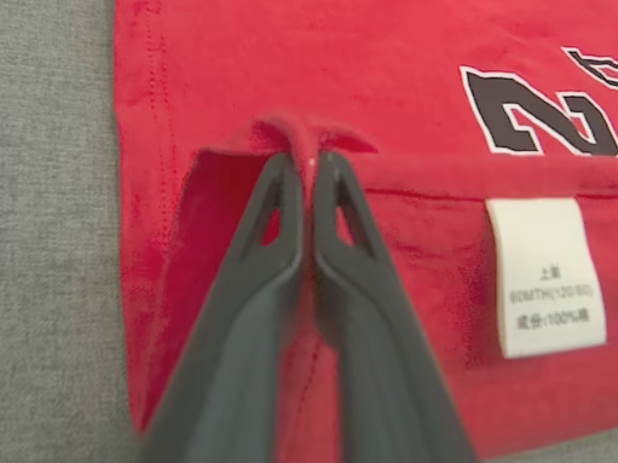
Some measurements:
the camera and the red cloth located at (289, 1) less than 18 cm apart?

No.

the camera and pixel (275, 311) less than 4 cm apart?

No.

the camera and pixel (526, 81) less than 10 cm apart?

No.

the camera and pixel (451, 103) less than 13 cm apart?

No.

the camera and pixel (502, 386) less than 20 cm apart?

Yes.

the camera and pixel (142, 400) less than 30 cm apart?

Yes.

